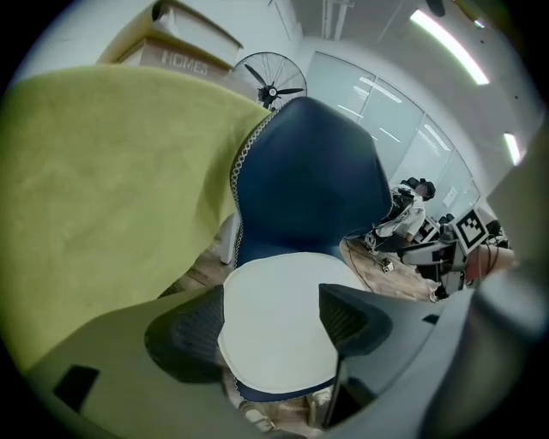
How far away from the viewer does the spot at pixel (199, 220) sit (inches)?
9.5in
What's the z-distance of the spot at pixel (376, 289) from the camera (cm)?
94.2cm
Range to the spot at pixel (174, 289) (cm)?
57.2cm
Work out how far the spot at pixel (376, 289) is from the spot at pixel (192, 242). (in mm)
1457mm
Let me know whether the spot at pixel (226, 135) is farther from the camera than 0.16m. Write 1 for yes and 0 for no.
1
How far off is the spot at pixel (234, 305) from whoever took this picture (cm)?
21.9cm
